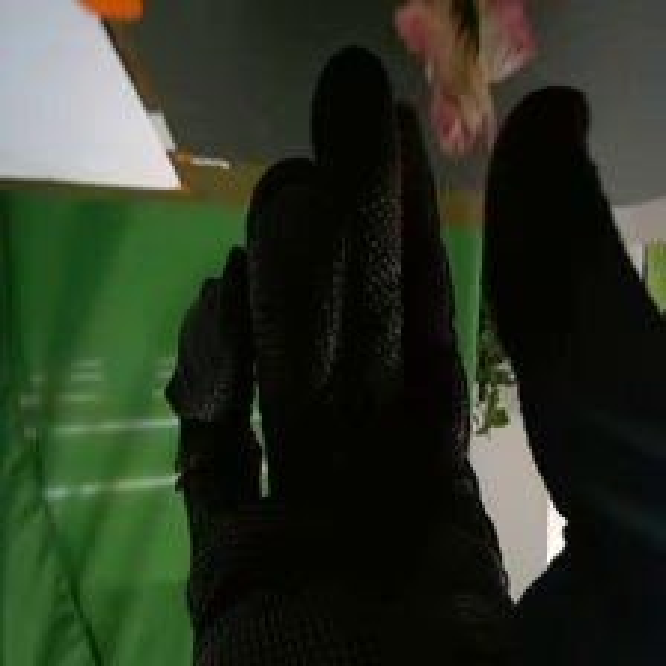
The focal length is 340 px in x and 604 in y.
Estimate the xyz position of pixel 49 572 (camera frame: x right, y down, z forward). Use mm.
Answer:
(-884, 419, 1026)

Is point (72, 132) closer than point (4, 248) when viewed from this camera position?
Yes

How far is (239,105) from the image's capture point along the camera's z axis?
175mm

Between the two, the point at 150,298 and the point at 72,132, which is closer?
the point at 72,132

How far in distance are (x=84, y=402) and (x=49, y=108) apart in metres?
1.096

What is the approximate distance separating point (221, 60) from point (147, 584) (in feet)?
4.157

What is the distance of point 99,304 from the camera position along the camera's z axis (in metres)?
1.050

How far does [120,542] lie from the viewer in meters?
1.093

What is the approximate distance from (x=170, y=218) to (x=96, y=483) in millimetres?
532

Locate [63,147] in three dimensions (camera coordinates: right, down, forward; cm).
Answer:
(-17.6, -6.7, 21.5)

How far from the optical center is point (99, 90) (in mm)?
160

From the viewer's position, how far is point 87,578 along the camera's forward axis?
1064 mm

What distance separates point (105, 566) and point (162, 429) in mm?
296

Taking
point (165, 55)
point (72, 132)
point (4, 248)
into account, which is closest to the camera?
point (165, 55)

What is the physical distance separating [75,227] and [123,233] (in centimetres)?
12.7

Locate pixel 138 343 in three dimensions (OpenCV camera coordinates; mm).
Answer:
(-648, 24, 1093)

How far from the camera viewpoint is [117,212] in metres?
1.052

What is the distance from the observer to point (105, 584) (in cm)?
108.3

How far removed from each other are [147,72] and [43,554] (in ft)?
4.164

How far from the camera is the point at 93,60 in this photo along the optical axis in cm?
14.2

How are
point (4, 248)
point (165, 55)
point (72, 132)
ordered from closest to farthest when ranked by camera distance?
point (165, 55)
point (72, 132)
point (4, 248)

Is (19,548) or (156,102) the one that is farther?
(19,548)

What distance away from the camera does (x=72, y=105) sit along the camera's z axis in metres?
0.171
